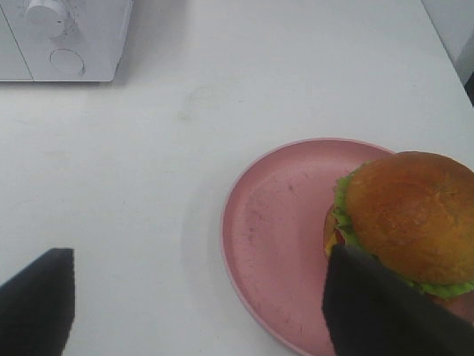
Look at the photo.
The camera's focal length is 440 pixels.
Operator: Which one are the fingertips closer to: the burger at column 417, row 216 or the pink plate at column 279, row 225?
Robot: The burger.
